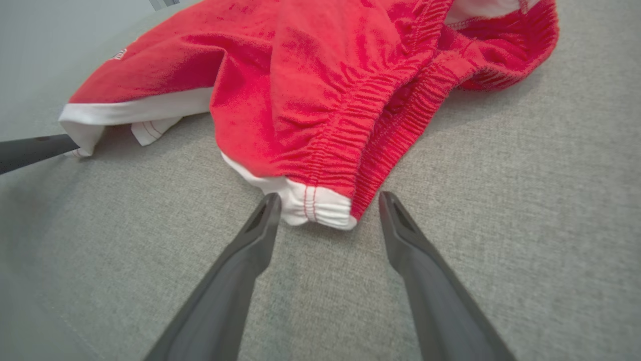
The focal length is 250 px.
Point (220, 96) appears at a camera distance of 14 centimeters.
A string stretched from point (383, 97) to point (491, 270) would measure 8 centimeters.
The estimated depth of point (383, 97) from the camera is 11 centimeters.
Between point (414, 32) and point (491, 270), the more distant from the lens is point (414, 32).
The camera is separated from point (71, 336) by 14 centimeters.
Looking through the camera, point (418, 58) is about 13 centimeters away.
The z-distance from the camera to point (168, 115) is 17 centimeters.
